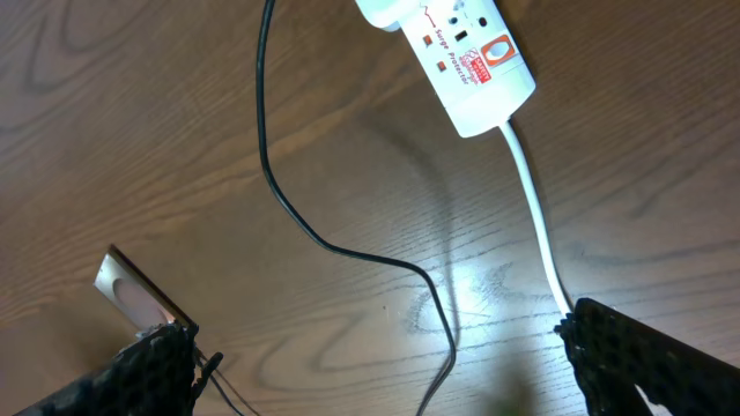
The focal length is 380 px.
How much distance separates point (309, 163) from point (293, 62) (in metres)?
0.10

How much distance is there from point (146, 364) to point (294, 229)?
32.7 centimetres

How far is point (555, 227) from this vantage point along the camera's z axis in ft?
1.05

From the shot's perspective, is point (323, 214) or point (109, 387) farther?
point (323, 214)

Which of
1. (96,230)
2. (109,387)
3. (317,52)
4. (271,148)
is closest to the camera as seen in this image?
(109,387)

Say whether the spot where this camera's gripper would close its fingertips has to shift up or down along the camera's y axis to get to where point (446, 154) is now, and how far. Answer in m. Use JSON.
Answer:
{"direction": "up", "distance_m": 0.081}

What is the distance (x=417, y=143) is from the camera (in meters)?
0.34

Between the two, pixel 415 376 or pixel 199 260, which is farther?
pixel 199 260

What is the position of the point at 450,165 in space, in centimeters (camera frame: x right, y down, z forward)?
(7.5, -3.6, 33.5)

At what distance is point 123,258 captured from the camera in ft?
1.66

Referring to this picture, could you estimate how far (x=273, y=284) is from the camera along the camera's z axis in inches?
17.10

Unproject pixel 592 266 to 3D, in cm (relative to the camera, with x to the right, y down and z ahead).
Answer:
(19.4, 5.1, 31.9)

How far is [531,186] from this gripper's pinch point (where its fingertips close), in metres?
0.26

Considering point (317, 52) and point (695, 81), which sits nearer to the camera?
point (695, 81)

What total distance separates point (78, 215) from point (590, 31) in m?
0.63

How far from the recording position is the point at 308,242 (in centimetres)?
40.3

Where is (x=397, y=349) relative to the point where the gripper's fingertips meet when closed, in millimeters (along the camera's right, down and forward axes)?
(33, 120, 309)

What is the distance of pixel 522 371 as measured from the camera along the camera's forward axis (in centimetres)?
36.5

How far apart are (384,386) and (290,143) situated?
11.30 inches

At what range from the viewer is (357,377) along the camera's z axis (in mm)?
431

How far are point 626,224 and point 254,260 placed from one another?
368 millimetres

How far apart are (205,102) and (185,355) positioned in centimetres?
36.0

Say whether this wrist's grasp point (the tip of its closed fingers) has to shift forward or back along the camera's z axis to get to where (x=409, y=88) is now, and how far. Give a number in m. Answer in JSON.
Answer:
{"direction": "forward", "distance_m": 0.234}

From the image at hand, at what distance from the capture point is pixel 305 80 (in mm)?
356

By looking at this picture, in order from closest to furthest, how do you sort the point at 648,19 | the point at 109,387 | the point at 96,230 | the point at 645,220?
the point at 109,387, the point at 648,19, the point at 645,220, the point at 96,230

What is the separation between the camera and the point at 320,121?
1.190 ft

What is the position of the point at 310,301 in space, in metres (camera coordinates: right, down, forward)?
(-0.063, 0.107, 0.423)
